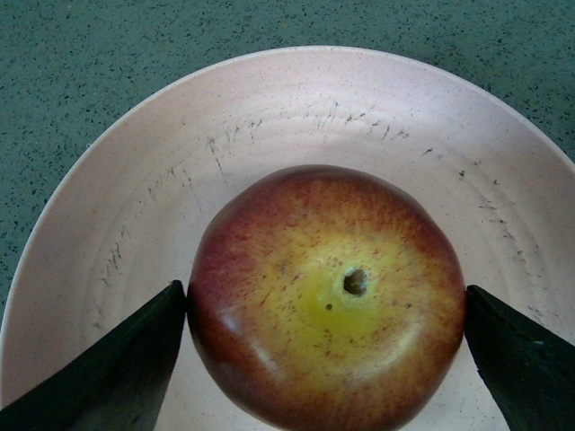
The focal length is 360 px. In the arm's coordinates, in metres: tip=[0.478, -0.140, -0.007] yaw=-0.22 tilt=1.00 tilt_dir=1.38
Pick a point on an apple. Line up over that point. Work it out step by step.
Apple: pixel (325, 306)
Going straight down, the gripper lands at: (318, 296)
Offset right in the picture ≈ 0.000 m
Offset up in the picture ≈ -0.008 m
Picture right, in the arm's axes = (cos(yaw), sin(yaw)) = (cos(-0.22), sin(-0.22)) = (0.976, -0.218)
Picture up, in the arm's axes = (-sin(yaw), cos(yaw)) = (0.218, 0.976)
Move = offset right × picture right + offset up × picture up = 0.000 × (0.976, -0.218) + (-0.008) × (0.218, 0.976) = (-0.002, -0.008) m
Target = tip + move = (0.478, -0.140) + (-0.002, -0.008) = (0.476, -0.148) m
Length of the move = √((-0.002)² + (-0.008)²) = 0.008 m
Lined up before moving (within 0.02 m)? 0.008 < 0.02, so yes
